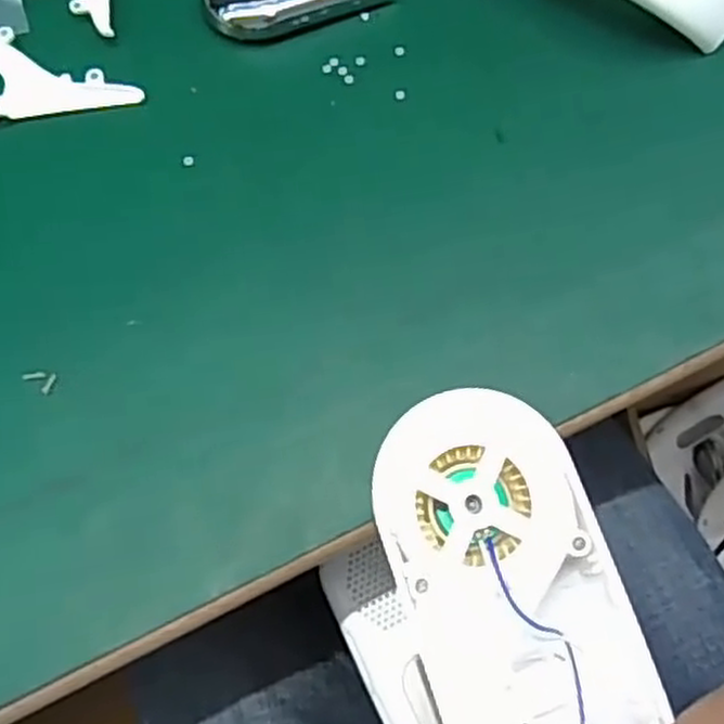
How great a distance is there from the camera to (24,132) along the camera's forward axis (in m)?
0.340

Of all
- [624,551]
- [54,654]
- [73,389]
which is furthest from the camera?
[624,551]

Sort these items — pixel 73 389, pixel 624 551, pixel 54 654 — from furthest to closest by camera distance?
1. pixel 624 551
2. pixel 73 389
3. pixel 54 654

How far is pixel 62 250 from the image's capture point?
32.2 centimetres

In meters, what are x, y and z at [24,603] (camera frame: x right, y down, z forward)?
(-0.112, 0.080, 0.281)

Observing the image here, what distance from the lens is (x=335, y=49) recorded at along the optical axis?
35.1 centimetres

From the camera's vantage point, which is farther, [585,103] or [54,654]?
[585,103]

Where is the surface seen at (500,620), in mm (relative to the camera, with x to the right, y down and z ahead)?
(33, 62, 196)

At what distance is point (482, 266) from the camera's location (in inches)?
12.44

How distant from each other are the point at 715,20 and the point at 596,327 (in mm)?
155

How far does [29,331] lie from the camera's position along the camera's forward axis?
1.024ft

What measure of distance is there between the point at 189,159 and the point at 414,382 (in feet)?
0.445

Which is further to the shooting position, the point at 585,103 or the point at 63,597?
the point at 585,103

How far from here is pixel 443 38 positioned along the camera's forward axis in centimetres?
35.0

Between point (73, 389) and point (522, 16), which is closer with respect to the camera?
point (73, 389)

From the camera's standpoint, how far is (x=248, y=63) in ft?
1.149

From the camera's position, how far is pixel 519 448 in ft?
0.652

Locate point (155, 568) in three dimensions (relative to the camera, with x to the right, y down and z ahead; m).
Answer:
(-0.070, 0.070, 0.284)

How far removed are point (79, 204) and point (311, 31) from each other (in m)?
0.128

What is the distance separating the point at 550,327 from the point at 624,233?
0.055 metres

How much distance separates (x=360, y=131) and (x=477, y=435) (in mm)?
183

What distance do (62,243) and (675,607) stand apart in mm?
341

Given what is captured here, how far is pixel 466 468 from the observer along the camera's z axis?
197mm
